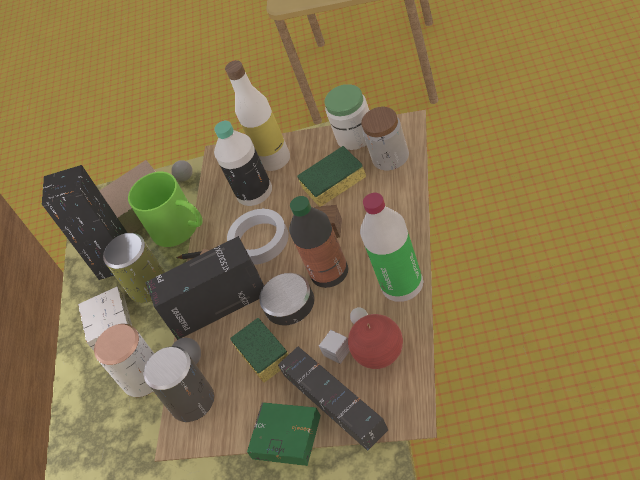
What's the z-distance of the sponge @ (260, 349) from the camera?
About 1.50 m.
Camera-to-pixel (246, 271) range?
About 1.55 m.
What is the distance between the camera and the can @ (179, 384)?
About 1.41 m.
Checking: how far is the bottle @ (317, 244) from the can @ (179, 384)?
About 0.30 m.
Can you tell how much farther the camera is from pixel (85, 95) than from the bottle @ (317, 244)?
About 2.06 m.
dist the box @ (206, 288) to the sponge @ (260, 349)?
About 0.13 m.
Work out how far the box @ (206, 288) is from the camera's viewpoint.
About 1.54 m.
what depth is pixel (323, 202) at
About 1.69 m.
